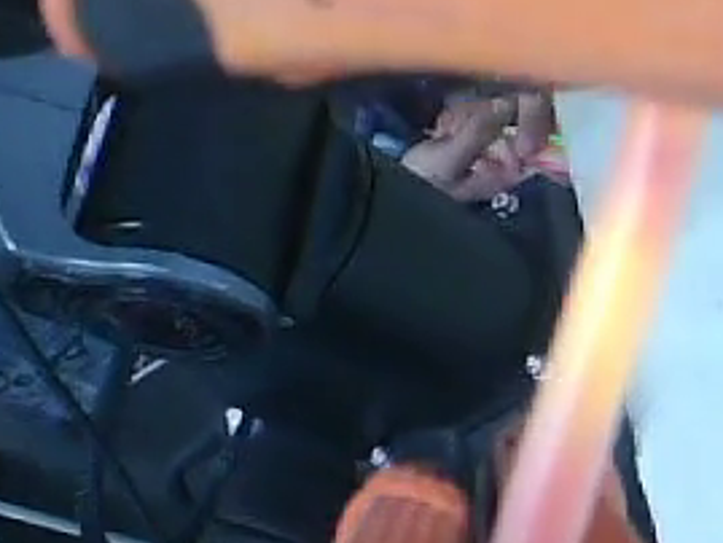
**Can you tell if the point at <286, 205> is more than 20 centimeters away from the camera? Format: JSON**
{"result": true}

